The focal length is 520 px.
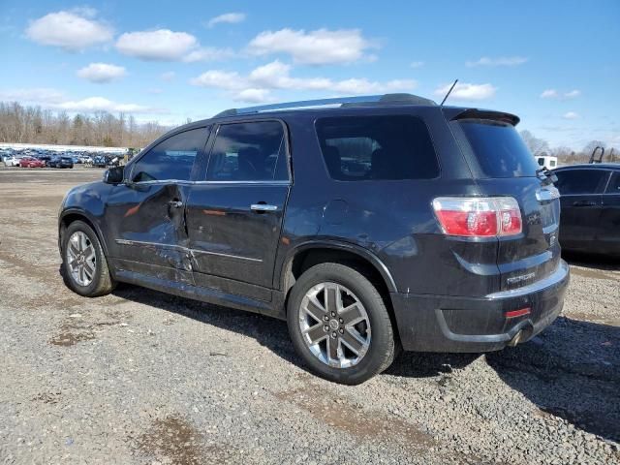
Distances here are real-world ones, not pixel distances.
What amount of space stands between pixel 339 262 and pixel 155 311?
94.7 inches

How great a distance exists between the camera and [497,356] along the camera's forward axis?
4.12 m

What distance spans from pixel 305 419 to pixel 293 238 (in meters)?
1.21

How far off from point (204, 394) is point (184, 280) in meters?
1.36

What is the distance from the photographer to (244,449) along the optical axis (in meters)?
2.78

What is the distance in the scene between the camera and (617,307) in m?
5.55

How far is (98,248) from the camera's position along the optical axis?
5.32 m

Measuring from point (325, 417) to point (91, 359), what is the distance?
6.18ft

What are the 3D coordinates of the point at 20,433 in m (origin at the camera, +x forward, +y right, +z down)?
(2.86, -1.59, 1.10)

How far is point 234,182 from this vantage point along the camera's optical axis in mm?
4125

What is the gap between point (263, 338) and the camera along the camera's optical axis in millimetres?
4449

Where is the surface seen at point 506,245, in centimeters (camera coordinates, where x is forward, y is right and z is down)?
(311, 117, 8)

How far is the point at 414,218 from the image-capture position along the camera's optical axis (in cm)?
317

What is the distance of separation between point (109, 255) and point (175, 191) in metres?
1.23

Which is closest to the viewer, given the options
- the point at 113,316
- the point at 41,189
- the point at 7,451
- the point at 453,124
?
the point at 7,451

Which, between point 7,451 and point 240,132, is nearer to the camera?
point 7,451

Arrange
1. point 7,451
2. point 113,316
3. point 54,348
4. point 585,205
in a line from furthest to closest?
1. point 585,205
2. point 113,316
3. point 54,348
4. point 7,451

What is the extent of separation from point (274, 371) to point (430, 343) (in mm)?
1186

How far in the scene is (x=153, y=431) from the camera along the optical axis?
294cm

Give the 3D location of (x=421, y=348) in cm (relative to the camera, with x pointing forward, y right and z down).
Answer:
(327, 70, 73)

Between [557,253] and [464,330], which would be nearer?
[464,330]

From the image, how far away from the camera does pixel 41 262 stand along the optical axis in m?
7.38

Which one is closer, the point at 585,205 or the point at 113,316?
the point at 113,316
